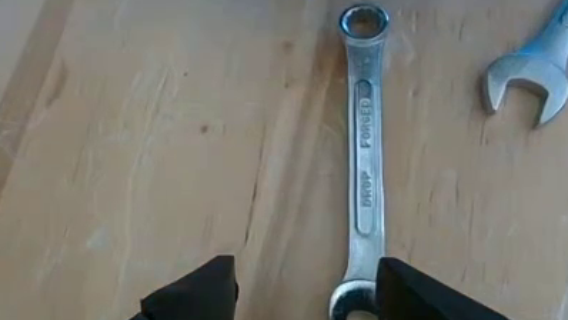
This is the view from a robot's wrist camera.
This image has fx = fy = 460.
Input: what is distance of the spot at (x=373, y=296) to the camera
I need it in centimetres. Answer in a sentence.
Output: Seen from the camera, the spot at (x=373, y=296) lies at a depth of 13.2 centimetres.
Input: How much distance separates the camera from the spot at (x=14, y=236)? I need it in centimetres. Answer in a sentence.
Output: The z-distance from the camera to the spot at (x=14, y=236) is 14.6 centimetres.
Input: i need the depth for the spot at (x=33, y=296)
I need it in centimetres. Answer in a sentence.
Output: Relative to the camera, the spot at (x=33, y=296) sits at a depth of 13.8 centimetres.
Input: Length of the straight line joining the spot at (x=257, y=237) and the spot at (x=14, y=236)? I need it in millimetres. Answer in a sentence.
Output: Taking depth into account, the spot at (x=257, y=237) and the spot at (x=14, y=236) are 82 millimetres apart.
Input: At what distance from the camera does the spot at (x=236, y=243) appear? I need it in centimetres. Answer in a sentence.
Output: Looking through the camera, the spot at (x=236, y=243) is about 14.1 centimetres away.
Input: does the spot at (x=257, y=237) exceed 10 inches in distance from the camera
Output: no
